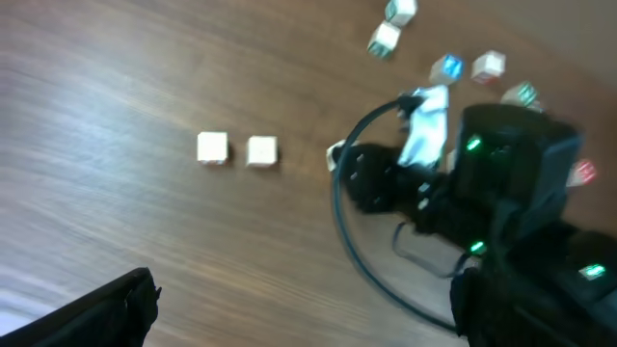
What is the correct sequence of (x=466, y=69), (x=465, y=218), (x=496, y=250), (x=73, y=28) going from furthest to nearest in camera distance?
(x=466, y=69), (x=73, y=28), (x=465, y=218), (x=496, y=250)

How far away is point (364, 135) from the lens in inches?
17.05

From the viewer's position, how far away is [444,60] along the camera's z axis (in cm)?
45.4

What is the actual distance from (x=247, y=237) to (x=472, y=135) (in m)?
0.263

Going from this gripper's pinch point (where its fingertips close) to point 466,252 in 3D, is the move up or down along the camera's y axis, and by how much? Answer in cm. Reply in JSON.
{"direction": "down", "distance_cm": 3.1}

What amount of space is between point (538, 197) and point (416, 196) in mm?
101

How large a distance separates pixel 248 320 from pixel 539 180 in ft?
1.035

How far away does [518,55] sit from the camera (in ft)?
1.755

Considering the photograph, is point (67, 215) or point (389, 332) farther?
point (389, 332)

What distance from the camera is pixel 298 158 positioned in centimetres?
40.2

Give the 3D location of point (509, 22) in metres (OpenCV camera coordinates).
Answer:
(0.349, -0.265, 0.541)

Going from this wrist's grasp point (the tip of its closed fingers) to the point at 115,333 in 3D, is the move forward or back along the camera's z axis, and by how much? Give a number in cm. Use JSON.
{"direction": "back", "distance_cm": 1.7}

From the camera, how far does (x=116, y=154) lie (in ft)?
1.138

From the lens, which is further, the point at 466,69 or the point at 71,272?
the point at 466,69

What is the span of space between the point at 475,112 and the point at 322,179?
0.212 metres

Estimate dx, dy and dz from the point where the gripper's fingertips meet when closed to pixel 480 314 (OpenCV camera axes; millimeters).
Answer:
(48, 5, -11)

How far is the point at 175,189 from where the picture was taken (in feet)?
1.175

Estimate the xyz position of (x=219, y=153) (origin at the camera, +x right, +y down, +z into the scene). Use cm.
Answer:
(-10.0, -2.3, 34.7)

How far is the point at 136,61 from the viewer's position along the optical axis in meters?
0.368

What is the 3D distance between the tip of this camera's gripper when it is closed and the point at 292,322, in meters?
0.310

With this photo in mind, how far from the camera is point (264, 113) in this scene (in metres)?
0.399

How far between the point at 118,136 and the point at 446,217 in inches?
13.90

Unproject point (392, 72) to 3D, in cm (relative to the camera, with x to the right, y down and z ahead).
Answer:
(12.2, -15.0, 46.1)

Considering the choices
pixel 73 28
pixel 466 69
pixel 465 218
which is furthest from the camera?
pixel 466 69

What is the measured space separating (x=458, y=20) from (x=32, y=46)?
58.6cm

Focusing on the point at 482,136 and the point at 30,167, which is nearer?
the point at 482,136

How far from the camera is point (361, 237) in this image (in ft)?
1.341
